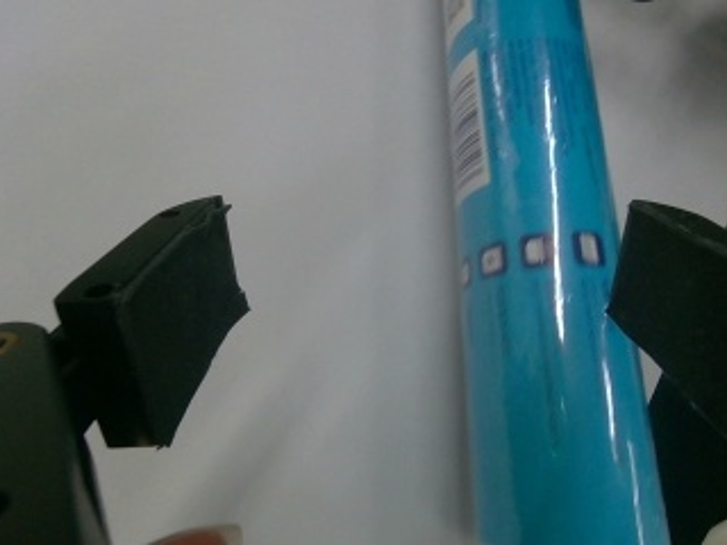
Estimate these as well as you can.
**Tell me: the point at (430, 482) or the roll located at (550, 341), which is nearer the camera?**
The roll located at (550, 341).

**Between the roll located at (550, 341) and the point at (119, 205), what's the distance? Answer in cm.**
16.3 centimetres.

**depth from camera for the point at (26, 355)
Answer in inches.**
2.7 inches.

